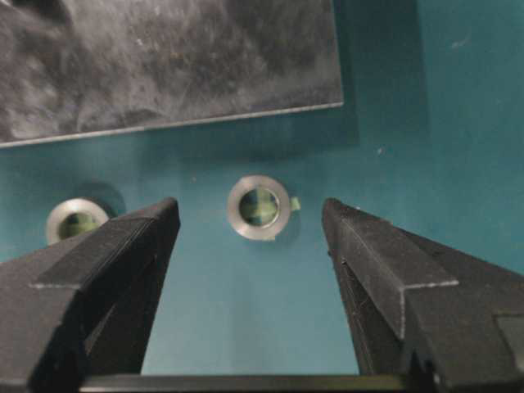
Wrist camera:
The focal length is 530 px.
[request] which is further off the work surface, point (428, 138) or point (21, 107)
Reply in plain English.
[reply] The one that's higher is point (21, 107).
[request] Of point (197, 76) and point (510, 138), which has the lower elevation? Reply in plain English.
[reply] Of point (197, 76) and point (510, 138), point (510, 138) is lower.
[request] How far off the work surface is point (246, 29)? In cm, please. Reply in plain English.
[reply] Measured up from the work surface, point (246, 29) is at 2.4 centimetres.
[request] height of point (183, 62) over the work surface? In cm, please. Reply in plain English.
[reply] Relative to the work surface, the height of point (183, 62) is 2.4 centimetres.
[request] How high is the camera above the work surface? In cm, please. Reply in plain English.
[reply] The lens's height over the work surface is 21.0 centimetres.
